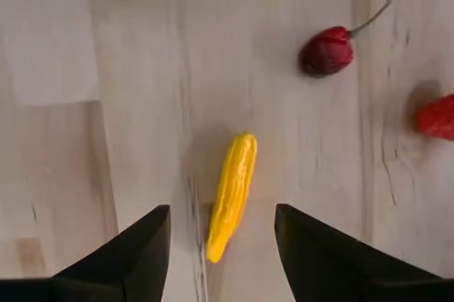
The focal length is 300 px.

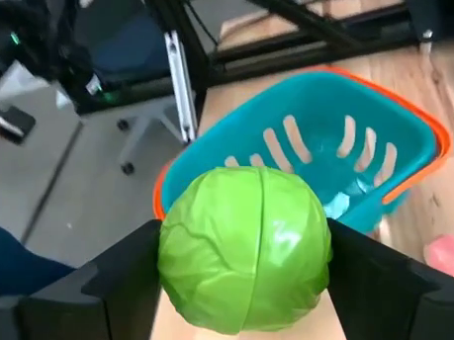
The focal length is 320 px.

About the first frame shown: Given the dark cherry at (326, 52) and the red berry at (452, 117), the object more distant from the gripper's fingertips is the red berry.
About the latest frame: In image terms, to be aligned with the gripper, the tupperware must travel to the left.
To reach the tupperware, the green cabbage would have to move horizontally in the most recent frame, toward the right.
